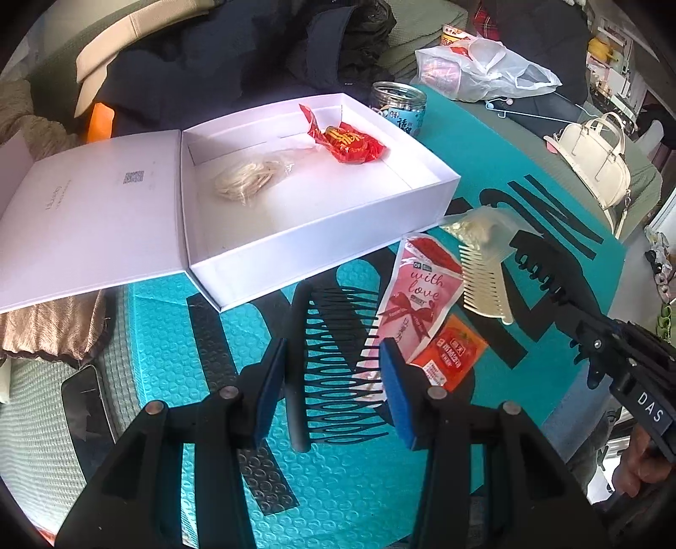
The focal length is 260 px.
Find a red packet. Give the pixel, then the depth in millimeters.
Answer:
(348, 142), 287 millimeters

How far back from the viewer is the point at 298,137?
14.08 inches

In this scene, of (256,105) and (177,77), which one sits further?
(256,105)

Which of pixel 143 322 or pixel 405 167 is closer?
pixel 143 322

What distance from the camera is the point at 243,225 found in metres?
0.258

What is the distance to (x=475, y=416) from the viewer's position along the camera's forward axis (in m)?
0.066

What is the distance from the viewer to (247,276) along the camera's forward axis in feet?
0.626

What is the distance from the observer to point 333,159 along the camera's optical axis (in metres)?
0.325

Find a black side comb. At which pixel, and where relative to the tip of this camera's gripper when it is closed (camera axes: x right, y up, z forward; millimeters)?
(338,359), offset (4, -30, 63)

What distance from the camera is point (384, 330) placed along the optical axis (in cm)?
20.5

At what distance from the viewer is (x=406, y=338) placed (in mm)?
199

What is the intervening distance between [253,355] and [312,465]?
0.096 meters

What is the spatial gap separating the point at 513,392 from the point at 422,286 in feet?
0.431

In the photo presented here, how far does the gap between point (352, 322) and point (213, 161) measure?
0.981 feet

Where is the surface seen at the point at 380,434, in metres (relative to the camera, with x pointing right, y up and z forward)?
(0.033, -0.115, 0.160)

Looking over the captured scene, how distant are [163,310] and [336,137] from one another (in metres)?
0.282

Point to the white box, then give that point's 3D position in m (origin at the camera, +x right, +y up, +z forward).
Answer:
(322, 236), at (-0.009, 0.028, 0.196)

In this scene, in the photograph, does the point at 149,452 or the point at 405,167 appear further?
the point at 405,167

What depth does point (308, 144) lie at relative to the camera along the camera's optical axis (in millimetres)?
348

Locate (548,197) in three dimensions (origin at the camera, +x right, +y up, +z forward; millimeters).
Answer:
(388, 140, 339)
